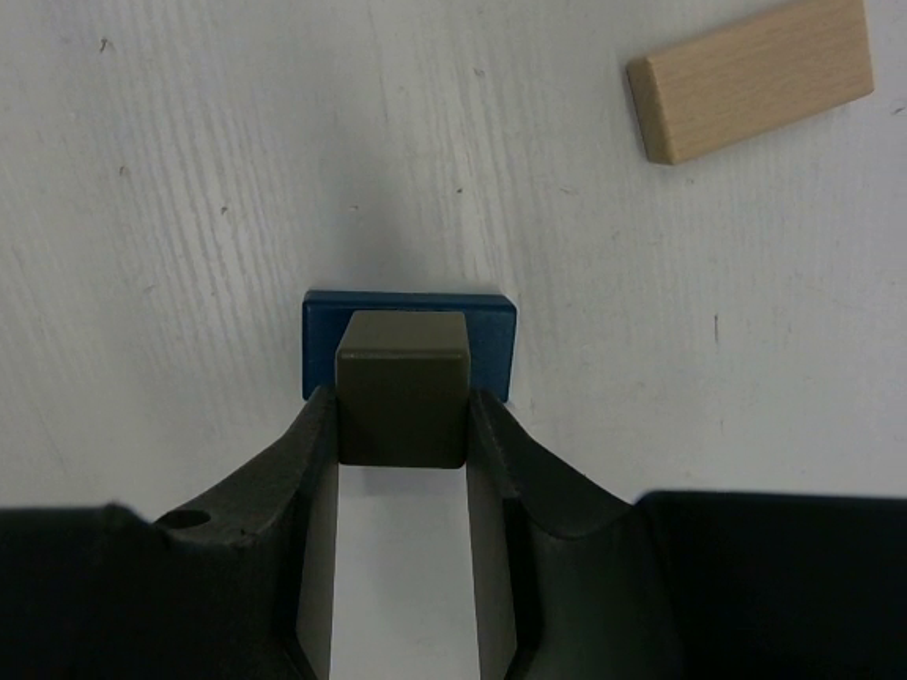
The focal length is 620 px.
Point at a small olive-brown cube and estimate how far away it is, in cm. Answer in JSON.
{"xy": [400, 361], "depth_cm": 12.8}
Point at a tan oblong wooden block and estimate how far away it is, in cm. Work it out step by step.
Pixel: (792, 62)
Edge pixels: (638, 119), (867, 34)
Apparent span = √((867 − 638)² + (119 − 34)²) = 244 px
Physical span ≈ 6.0 cm
Distance = focal length × physical span ÷ apparent span = 620 × 6.0 ÷ 244 = 15.2 cm
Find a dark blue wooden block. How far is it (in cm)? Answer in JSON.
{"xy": [328, 310], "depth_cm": 16.6}
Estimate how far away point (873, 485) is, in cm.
21.1
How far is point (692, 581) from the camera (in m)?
0.03
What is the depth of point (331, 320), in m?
0.17
